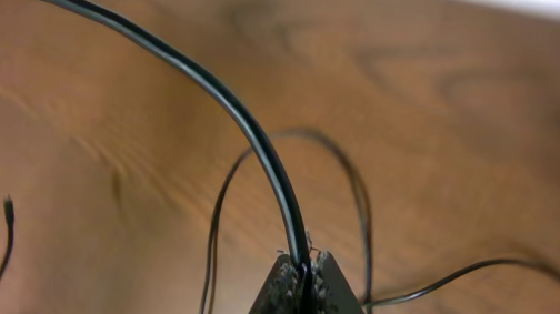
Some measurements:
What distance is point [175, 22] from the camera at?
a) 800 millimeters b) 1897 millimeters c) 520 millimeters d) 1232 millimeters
c) 520 millimeters
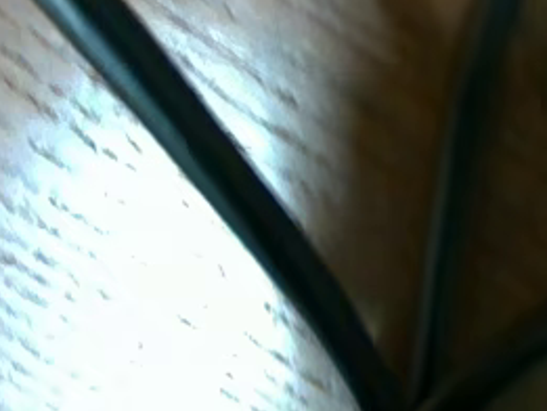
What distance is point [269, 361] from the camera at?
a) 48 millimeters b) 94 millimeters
b) 94 millimeters
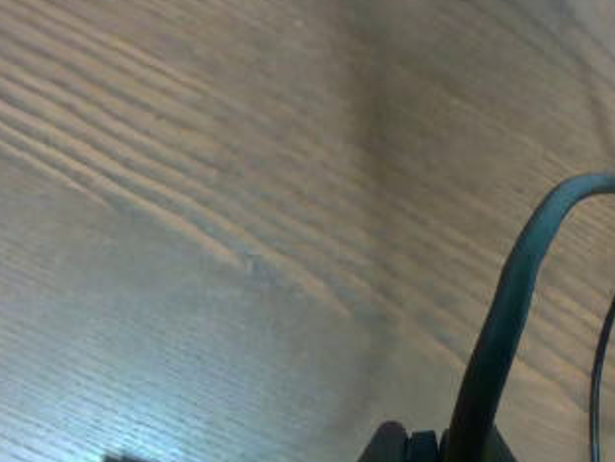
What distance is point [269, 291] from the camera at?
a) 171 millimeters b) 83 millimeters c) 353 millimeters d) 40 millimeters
c) 353 millimeters
